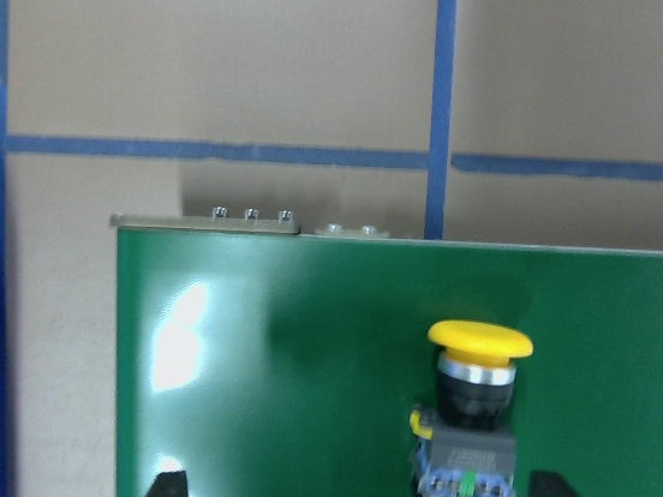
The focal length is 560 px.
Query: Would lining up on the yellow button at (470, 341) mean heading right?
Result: Yes
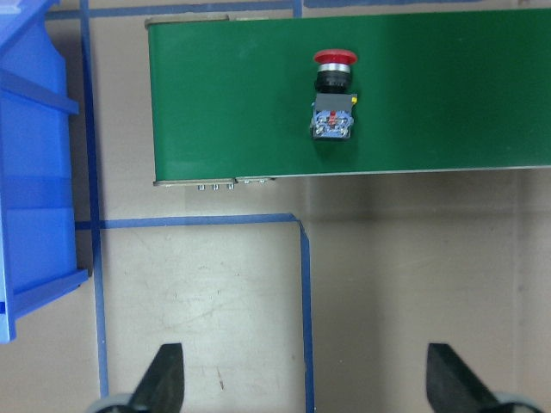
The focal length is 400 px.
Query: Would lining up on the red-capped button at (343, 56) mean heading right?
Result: Yes
